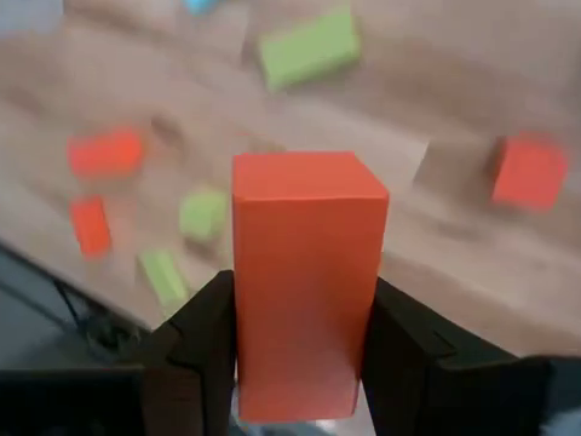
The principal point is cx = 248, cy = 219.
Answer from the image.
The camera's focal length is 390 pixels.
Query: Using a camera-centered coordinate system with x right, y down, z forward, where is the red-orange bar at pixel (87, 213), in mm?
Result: (-172, -5, 399)
